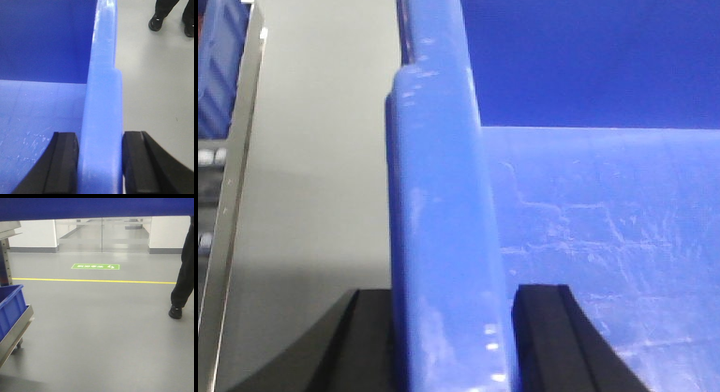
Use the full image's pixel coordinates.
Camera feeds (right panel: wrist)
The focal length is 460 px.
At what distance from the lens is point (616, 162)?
329 millimetres

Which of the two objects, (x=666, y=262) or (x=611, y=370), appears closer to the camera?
(x=611, y=370)

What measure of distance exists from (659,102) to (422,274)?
0.28 metres

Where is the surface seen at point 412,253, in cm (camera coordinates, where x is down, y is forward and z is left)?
(1.1, 9.1, 0.9)

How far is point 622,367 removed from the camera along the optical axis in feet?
0.27

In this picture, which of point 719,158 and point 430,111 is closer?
point 430,111

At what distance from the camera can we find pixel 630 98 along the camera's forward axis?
308 millimetres

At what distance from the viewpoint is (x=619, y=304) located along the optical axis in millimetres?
293

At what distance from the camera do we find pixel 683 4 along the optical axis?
24.5cm

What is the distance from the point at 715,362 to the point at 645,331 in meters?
0.05

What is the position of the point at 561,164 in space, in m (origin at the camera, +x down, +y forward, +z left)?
(-0.022, 0.322, -0.071)

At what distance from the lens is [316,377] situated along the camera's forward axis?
2.99 inches

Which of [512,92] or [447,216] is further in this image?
[512,92]

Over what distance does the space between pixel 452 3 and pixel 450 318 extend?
76mm

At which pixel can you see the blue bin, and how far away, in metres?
(443, 212), 0.095 metres

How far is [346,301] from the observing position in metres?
0.10

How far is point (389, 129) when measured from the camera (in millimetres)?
110

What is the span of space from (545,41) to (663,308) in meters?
0.18
